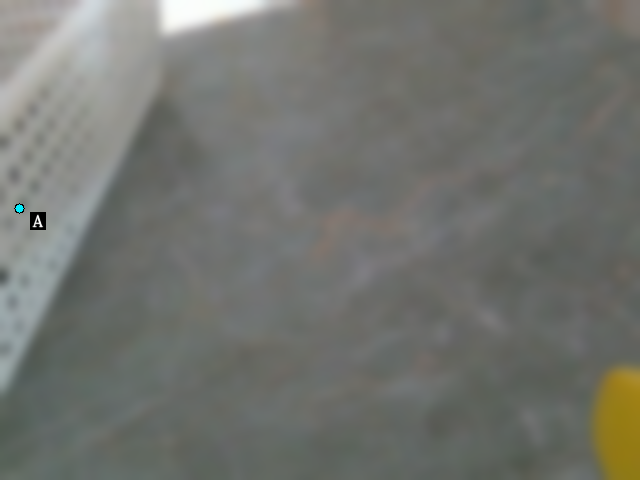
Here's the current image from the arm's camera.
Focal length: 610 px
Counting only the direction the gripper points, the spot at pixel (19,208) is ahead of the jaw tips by 11 cm.
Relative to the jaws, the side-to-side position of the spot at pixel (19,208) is 9 cm to the left.
